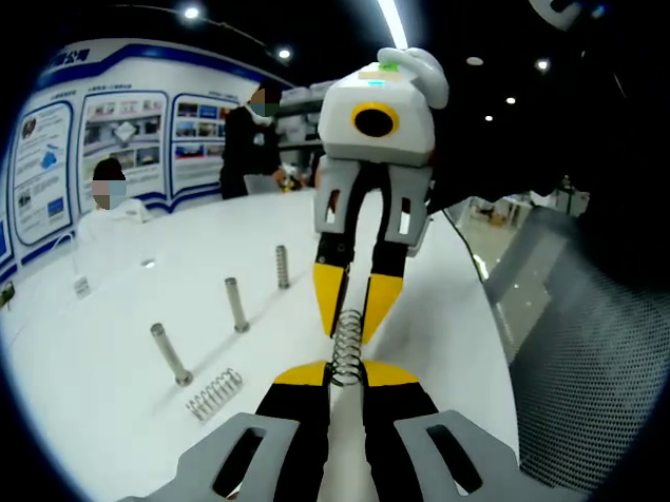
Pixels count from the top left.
Prompt: Distance from camera to point (x=185, y=194): does it exceed 100 centimetres? (Y/N)
Response: Y

Prompt: Distance from point (x=183, y=229) to point (x=185, y=194)? Round it. Spell it out.
Response: one hundred seventy-five centimetres

Prompt: Where along the depth axis is the spring at (x=347, y=342), counting from the camera? Round it. Spell it out.
Response: twelve centimetres

Prompt: Which one is more in the foreground, point (x=184, y=138) or point (x=420, y=84)?
Response: point (x=420, y=84)

